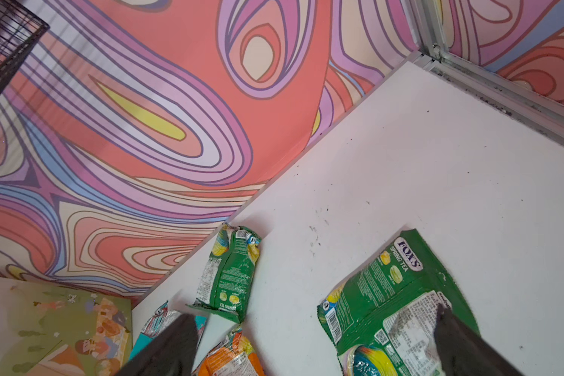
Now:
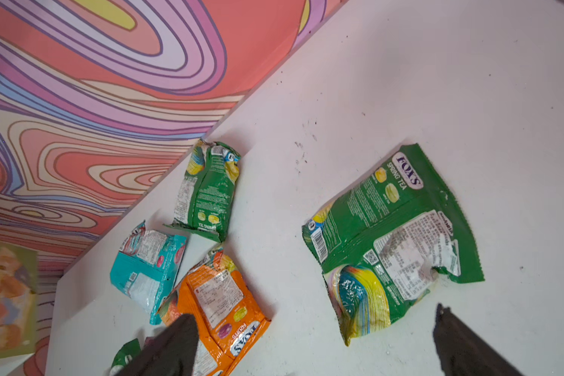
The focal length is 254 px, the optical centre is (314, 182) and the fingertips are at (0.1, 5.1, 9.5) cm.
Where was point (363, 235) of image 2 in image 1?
[373, 314]
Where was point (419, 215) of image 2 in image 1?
[421, 296]
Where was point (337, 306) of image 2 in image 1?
out of view
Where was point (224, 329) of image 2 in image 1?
out of view
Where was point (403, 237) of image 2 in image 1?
[409, 316]
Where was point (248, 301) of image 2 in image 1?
out of view
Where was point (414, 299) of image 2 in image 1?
out of view
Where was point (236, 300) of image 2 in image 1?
out of view
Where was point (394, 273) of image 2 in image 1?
[404, 353]
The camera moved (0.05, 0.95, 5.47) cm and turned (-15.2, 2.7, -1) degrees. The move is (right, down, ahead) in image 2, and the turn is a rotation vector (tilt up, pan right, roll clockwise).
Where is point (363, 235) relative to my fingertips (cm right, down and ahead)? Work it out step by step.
Match in image 1: (373, 314)
Lens distortion: small
With the camera's turn undone = (373, 314) rotated by (15.2, -2.7, 1) degrees = (354, 237)
Parallax in x = 354 − 363 = -9 px, too small to triangulate
Depth ≈ 25.5 cm
Right of the camera ≈ 5.0 cm
Down from the camera ≈ 4.9 cm
Offset = (right, down, depth) − fingertips = (5.0, 4.9, 25.5) − (0.1, 5.1, 9.5) = (4.9, -0.2, 16.0) cm
Between the fingers? no
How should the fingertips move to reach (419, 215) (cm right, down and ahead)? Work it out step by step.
Match in image 1: (421, 296)
Lens distortion: small, but non-square pixels can throw off triangulation
Depth ≈ 23.1 cm
Right of the camera ≈ 9.6 cm
Down from the camera ≈ 2.8 cm
Offset = (right, down, depth) − fingertips = (9.6, 2.8, 23.1) − (0.1, 5.1, 9.5) = (9.5, -2.3, 13.6) cm
Between the fingers? no
